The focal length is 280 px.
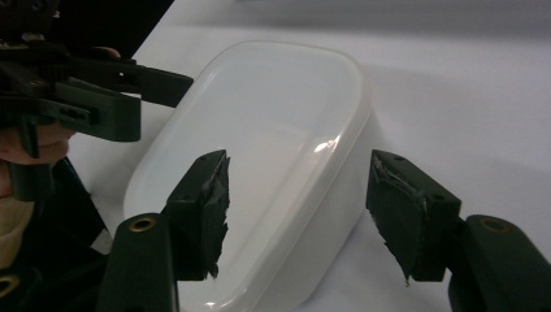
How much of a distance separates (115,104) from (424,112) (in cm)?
15.9

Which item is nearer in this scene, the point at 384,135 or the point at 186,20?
the point at 384,135

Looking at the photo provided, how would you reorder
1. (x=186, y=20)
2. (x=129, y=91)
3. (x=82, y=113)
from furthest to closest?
(x=186, y=20), (x=129, y=91), (x=82, y=113)

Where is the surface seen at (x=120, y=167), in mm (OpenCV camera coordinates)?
(-170, 11, 310)

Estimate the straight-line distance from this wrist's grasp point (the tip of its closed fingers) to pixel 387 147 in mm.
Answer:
75

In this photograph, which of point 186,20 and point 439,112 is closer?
point 439,112

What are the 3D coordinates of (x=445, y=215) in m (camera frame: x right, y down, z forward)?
(0.039, 0.013, 0.064)

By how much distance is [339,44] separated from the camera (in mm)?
213

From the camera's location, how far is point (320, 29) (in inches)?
9.15

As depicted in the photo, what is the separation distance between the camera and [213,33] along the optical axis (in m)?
0.328

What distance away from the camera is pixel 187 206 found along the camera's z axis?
6.6 cm

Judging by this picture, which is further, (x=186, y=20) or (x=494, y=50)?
(x=186, y=20)

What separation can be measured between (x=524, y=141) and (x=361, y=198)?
0.077 metres

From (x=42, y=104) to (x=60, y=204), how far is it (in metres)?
0.285

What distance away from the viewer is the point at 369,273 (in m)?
0.138

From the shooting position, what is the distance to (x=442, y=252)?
0.066m

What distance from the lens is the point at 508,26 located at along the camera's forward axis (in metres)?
0.151

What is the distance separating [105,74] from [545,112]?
9.78 inches

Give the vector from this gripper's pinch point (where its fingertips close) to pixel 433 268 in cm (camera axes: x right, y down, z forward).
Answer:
(2.9, 1.8, -4.6)

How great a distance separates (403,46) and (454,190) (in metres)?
0.100

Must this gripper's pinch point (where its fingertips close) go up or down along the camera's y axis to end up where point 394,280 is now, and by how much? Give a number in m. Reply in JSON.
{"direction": "down", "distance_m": 0.050}

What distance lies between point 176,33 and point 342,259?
1.190 ft

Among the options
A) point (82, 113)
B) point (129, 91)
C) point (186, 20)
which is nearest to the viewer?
point (82, 113)

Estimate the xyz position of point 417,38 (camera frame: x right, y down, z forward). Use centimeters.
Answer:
(9.1, -7.6, 17.9)

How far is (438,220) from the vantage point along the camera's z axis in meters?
0.065

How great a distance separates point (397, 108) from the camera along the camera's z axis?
16.7 cm

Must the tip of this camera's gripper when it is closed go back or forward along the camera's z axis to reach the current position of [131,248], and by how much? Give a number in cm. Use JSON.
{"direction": "back", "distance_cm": 5.5}
